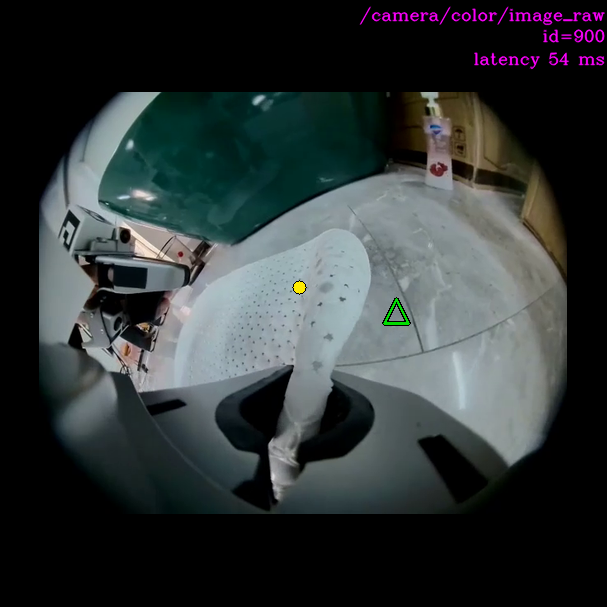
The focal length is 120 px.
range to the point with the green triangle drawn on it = 4.3 in.
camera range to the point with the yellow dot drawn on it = 6.4 in.
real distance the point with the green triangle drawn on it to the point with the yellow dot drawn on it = 4.6 in.
